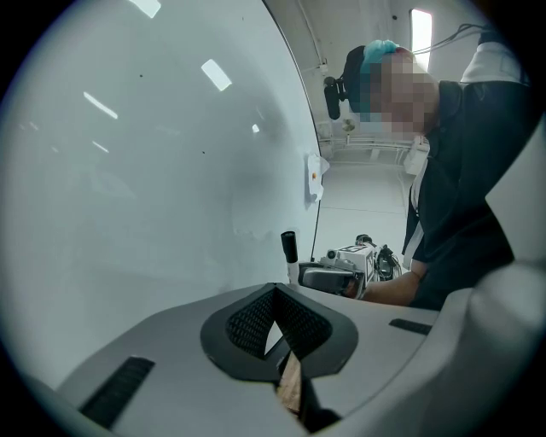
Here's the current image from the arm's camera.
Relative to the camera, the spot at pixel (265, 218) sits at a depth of 10.9 inches.
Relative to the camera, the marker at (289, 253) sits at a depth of 5.8 inches.
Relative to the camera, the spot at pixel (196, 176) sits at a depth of 5.2 inches.
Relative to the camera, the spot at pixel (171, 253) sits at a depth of 4.4 inches.
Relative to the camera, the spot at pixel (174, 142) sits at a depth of 4.0 inches.
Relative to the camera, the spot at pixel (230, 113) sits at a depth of 6.2 inches.
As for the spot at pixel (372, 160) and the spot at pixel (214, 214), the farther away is the spot at pixel (372, 160).
